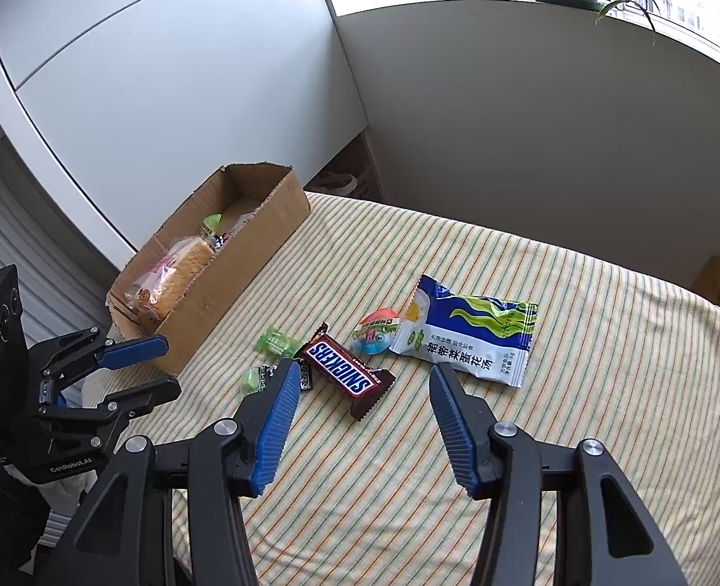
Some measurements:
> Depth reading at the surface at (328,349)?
About 9.1 inches
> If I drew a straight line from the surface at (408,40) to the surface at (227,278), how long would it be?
About 23.1 inches
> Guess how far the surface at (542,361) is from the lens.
About 7.7 inches
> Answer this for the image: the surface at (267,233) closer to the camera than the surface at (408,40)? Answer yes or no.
Yes
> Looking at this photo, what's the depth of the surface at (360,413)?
About 8.2 inches
